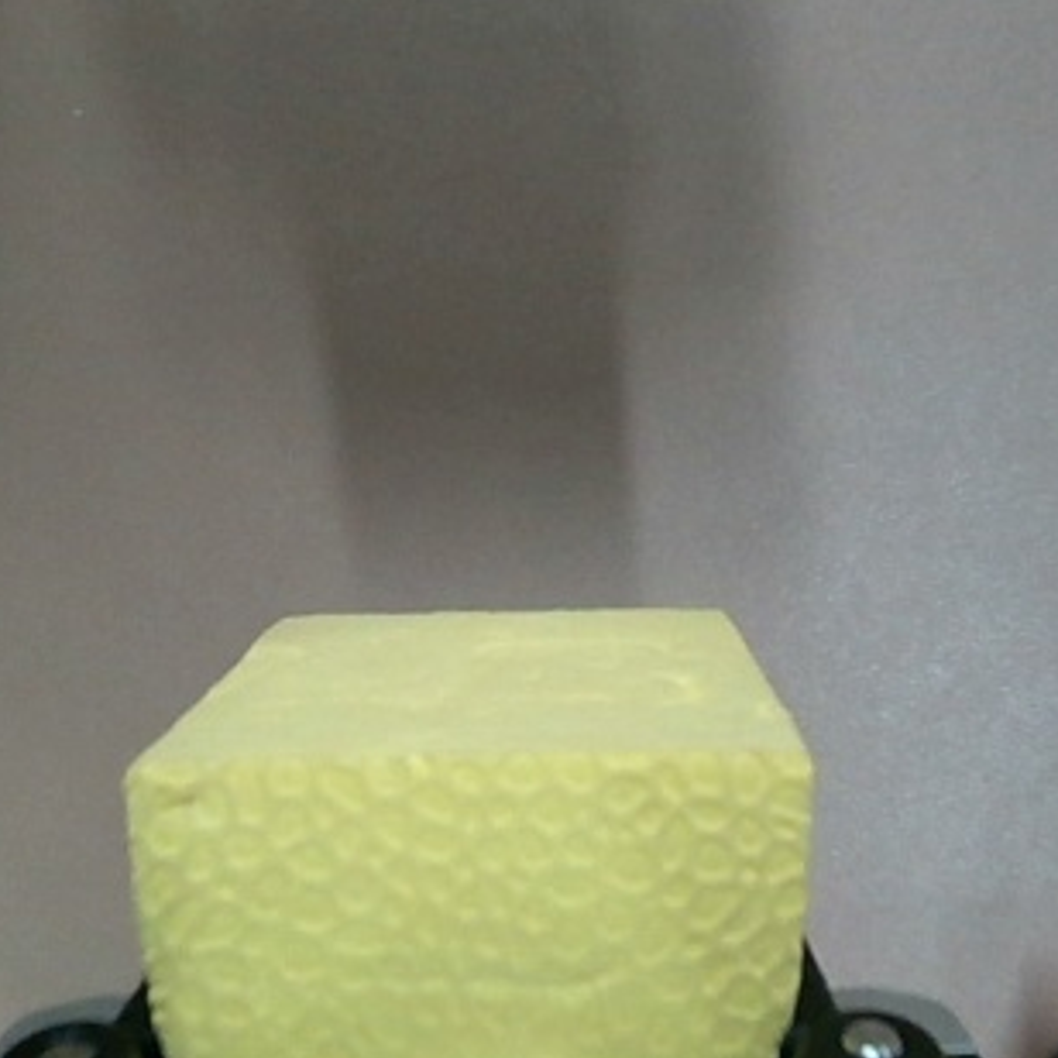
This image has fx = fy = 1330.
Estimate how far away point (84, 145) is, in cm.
29.1
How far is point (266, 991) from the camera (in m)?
0.111
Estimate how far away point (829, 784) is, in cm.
29.2
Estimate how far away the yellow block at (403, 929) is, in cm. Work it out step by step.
Real size ≈ 5.6 cm
Opposite edges: (142, 929), (802, 929)
Apparent size = 802 − 142 = 660 px
Distance from the camera = focal length × real size ÷ apparent size = 1330 × 5.6 ÷ 660 = 11.3 cm
